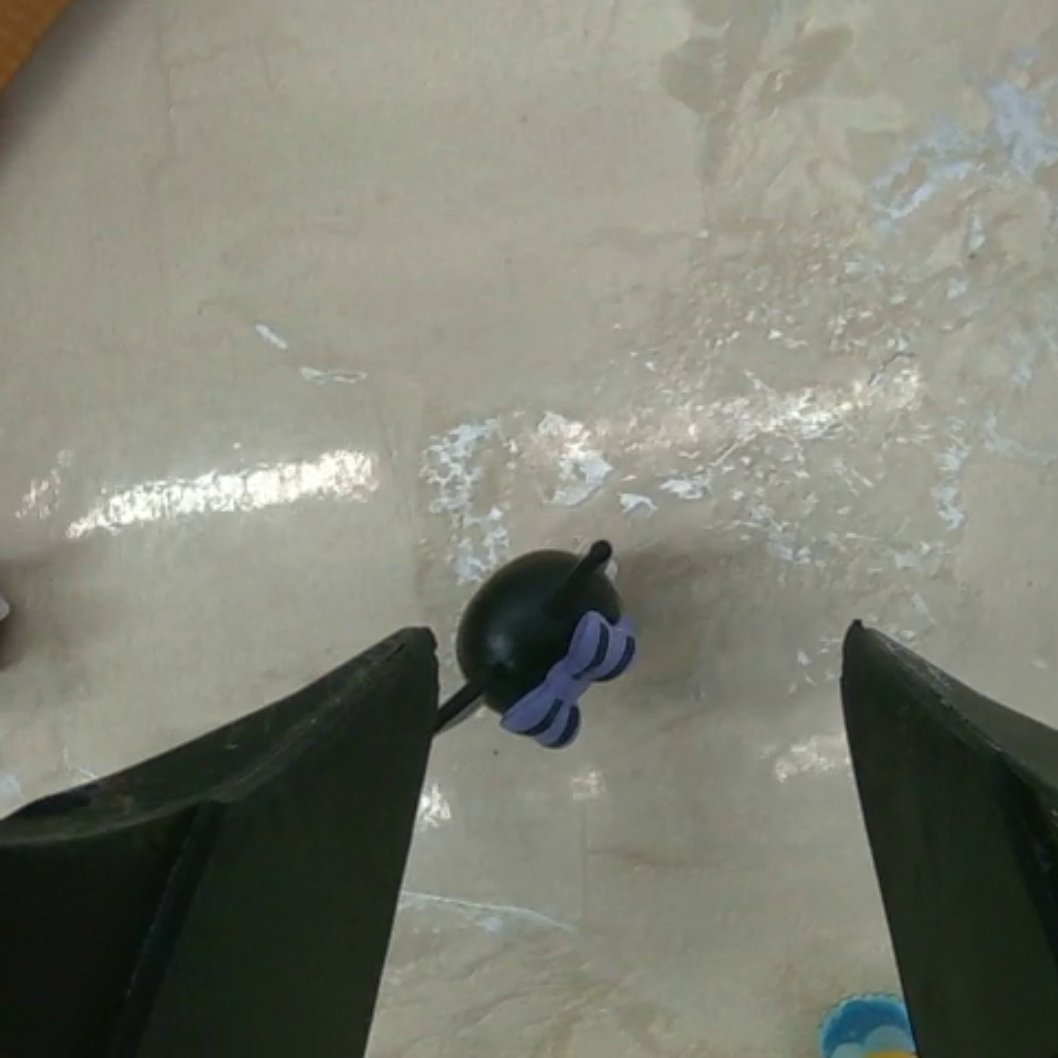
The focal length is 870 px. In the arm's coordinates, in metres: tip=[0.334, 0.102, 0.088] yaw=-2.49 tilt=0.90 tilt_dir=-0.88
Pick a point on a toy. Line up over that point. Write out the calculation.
Toy: at (545, 633)
Spot straight below the gripper: (644, 632)
Gap right in the image ≈ -0.019 m
Gap up in the image ≈ 0.001 m
Image right, in the arm's axes = (cos(yaw), sin(yaw)) = (cos(-2.49), sin(-2.49)) = (-0.795, -0.606)
Image up, in the arm's axes = (-sin(yaw), cos(yaw)) = (0.606, -0.795)
Move = gap right × image right + gap up × image up = -0.019 × (-0.795, -0.606) + 0.001 × (0.606, -0.795) = (0.016, 0.011) m
New position = tip + move = (0.334, 0.102) + (0.016, 0.011) = (0.350, 0.113) m
Length of the move = √(0.016² + 0.011²) = 0.019 m
Already lined up (within 0.02 m)? 0.019 < 0.02, so yes
